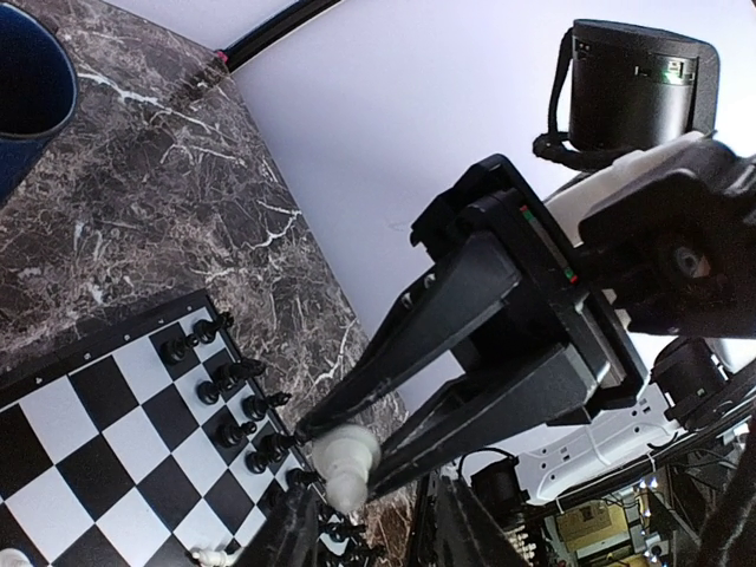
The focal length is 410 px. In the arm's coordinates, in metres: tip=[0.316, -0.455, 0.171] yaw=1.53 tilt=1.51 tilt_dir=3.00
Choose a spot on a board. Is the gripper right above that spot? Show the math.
Board: pixel (119, 475)
Going straight down, the gripper lands at: (107, 545)
Error right in the picture ≈ -0.008 m (measured parallel to the ground, though from here the point appears right of the landing spot)
Error up in the picture ≈ 0.036 m
Picture right, in the arm's axes = (cos(yaw), sin(yaw)) = (cos(1.53), sin(1.53)) = (0.041, 0.999)
Picture up, in the arm's axes = (-sin(yaw), cos(yaw)) = (-0.999, 0.041)
Move = error right × picture right + error up × picture up = -0.008 × (0.041, 0.999) + 0.036 × (-0.999, 0.041) = (-0.036, -0.007) m
New position = tip + move = (0.316, -0.455) + (-0.036, -0.007) = (0.280, -0.462) m
Length of the move = √((-0.036)² + (-0.007)²) = 0.037 m
Lined up (within 0.02 m)? 0.037 ≥ 0.02, so no
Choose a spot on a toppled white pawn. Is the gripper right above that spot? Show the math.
Toppled white pawn: pixel (345, 455)
Going straight down, the gripper lands at: (107, 545)
Error right in the picture ≈ -0.006 m (measured parallel to the ground, though from here the point appears right of the landing spot)
Error up in the picture ≈ 0.014 m
Picture right, in the arm's axes = (cos(yaw), sin(yaw)) = (cos(1.53), sin(1.53)) = (0.041, 0.999)
Picture up, in the arm's axes = (-sin(yaw), cos(yaw)) = (-0.999, 0.041)
Move = error right × picture right + error up × picture up = -0.006 × (0.041, 0.999) + 0.014 × (-0.999, 0.041) = (-0.014, -0.005) m
New position = tip + move = (0.316, -0.455) + (-0.014, -0.005) = (0.302, -0.460) m
Length of the move = √((-0.014)² + (-0.005)²) = 0.015 m
Lined up (within 0.02 m)? 0.015 < 0.02, so yes
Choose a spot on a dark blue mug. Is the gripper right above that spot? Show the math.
Dark blue mug: pixel (40, 99)
Going straight down, the gripper lands at: (107, 545)
Error right in the picture ≈ -0.174 m
Error up in the picture ≈ 0.118 m
Picture right, in the arm's axes = (cos(yaw), sin(yaw)) = (cos(1.53), sin(1.53)) = (0.041, 0.999)
Picture up, in the arm's axes = (-sin(yaw), cos(yaw)) = (-0.999, 0.041)
Move = error right × picture right + error up × picture up = -0.174 × (0.041, 0.999) + 0.118 × (-0.999, 0.041) = (-0.125, -0.169) m
New position = tip + move = (0.316, -0.455) + (-0.125, -0.169) = (0.191, -0.624) m
Length of the move = √((-0.125)² + (-0.169)²) = 0.210 m
Lined up (within 0.02 m)? 0.210 ≥ 0.02, so no
